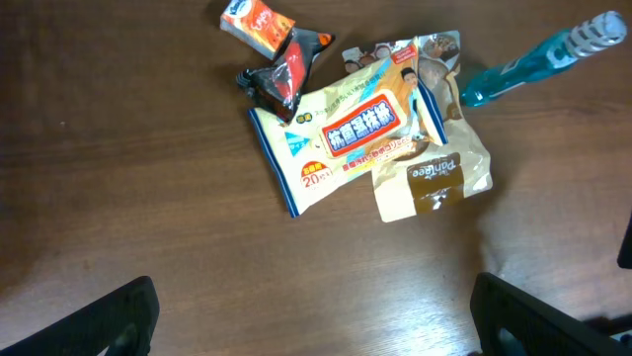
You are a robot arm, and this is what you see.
How do the surface at x=402, y=133 and the surface at x=354, y=198 compare, which is closer to the camera?
The surface at x=402, y=133.
What distance separates the surface at x=246, y=42 from the surface at x=402, y=133?
8.5 inches.
Estimate depth: the surface at x=160, y=160.
14.3 inches.
Measure the surface at x=274, y=322 to the surface at x=497, y=48, straight line.
19.5 inches.
Is the surface at x=497, y=48 in front of the surface at x=210, y=312, as seen from the camera? Answer yes or no.
No.
How far back from the lens is the surface at x=274, y=322?
14.7 inches.
From the camera, how far is the surface at x=246, y=42?
15.3 inches.
If I drew a straight line from the surface at x=160, y=160 to the surface at x=354, y=198, how long would it be?
9.2 inches.
